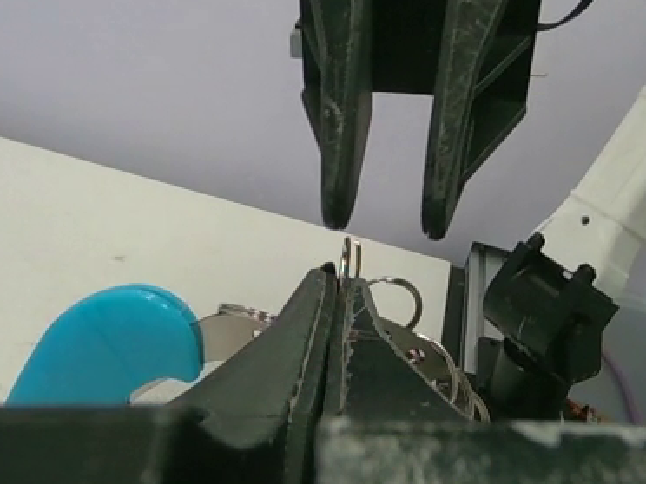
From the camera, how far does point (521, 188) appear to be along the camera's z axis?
2.612 feet

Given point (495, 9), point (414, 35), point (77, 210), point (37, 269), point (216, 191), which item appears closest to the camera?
point (495, 9)

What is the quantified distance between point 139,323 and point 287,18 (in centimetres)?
66.2

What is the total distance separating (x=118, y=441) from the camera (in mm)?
34

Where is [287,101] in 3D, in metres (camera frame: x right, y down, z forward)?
(-0.042, -0.168, 0.812)

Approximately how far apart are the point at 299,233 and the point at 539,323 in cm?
36.3

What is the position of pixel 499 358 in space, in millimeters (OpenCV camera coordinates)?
(140, 92, 540)

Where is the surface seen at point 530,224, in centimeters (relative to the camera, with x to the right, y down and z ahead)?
(25.1, -2.1, 81.2)

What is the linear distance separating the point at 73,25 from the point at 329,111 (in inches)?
30.21

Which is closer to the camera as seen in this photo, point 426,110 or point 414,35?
point 414,35

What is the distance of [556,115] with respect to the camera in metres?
0.753

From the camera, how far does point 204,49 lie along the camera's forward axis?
80.8cm

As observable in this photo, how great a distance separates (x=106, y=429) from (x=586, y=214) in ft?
1.606

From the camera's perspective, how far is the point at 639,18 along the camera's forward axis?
690 mm

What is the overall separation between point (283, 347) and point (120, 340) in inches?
3.23

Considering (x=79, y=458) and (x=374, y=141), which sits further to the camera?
(x=374, y=141)

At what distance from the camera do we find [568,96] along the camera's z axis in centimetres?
74.1

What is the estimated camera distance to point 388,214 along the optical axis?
0.839m

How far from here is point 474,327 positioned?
68.5 cm

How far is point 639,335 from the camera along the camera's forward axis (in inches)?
28.87

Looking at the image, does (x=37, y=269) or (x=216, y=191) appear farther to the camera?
(x=216, y=191)

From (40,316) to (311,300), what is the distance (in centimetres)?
50.3

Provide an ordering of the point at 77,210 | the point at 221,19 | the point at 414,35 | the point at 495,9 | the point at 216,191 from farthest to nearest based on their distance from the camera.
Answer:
the point at 216,191 > the point at 221,19 > the point at 77,210 > the point at 414,35 > the point at 495,9
